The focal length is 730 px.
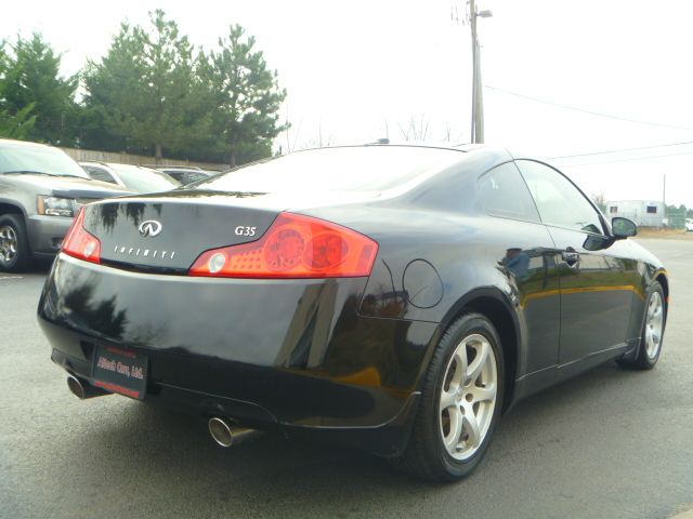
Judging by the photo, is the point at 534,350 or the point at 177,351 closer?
the point at 177,351

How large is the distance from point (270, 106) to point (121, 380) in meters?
42.4

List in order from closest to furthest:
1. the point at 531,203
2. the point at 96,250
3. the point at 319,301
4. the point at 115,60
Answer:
1. the point at 319,301
2. the point at 96,250
3. the point at 531,203
4. the point at 115,60

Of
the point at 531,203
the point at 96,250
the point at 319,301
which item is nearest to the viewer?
the point at 319,301

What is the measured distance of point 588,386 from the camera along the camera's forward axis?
4.66 metres

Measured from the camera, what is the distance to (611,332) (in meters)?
4.30

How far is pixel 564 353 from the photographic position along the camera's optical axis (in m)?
3.72

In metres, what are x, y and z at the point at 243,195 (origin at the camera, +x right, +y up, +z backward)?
(-0.41, 0.26, -2.92)

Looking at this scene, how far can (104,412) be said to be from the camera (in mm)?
3637

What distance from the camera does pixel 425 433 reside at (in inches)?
107

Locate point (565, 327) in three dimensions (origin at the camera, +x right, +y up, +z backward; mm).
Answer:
(1108, -342, -3689)

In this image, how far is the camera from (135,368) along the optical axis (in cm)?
265

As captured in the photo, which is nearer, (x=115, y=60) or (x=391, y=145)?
(x=391, y=145)

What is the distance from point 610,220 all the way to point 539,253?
1.52 metres

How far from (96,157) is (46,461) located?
37413 millimetres

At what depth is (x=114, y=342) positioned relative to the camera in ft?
8.70

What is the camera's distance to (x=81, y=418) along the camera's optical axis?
3.55 m

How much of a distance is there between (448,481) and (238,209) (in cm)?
137

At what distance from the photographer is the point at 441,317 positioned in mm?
2719

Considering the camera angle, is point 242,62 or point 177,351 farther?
point 242,62

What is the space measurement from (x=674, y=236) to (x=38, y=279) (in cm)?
4393

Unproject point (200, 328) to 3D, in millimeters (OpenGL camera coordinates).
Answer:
(-497, -235, -2490)

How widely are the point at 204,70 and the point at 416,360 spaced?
42.7m
